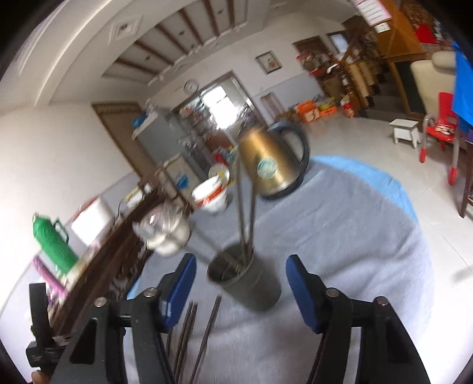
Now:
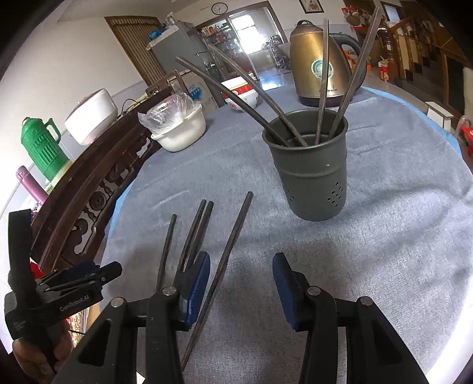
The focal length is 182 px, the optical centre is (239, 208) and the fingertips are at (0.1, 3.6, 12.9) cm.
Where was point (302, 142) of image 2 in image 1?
[235, 267]
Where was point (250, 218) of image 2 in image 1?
[221, 312]
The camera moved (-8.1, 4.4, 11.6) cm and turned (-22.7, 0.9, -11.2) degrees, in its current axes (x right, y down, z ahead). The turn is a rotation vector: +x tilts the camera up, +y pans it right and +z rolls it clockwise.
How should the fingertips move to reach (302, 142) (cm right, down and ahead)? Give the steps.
Match in image 1: (235, 267)
Lens distortion: too large to triangulate
Depth by eye ≈ 17.4 cm
Right of the camera ≈ 6.6 cm
Down from the camera ≈ -6.9 cm
Offset = (right, down, depth) − fingertips = (6.6, -6.9, 17.4) − (0.1, 3.6, 12.9) = (6.5, -10.5, 4.5) cm
Would the fingertips close on that exact spot? no
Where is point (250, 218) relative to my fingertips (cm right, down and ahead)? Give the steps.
Match in image 1: (221, 312)
Lens distortion: too large to triangulate
Depth by eye ≈ 23.5 cm
Right of the camera = (x − centre x) × depth / focal length = (250 − 239) × 23.5 / 182 = 1.4 cm
Down from the camera = (y − centre y) × depth / focal length = (218 − 208) × 23.5 / 182 = 1.3 cm
Offset = (right, down, depth) − fingertips = (1.4, 1.3, 23.5) − (0.1, 3.6, 12.9) = (1.3, -2.3, 10.6) cm
Would the fingertips close on that exact spot? no
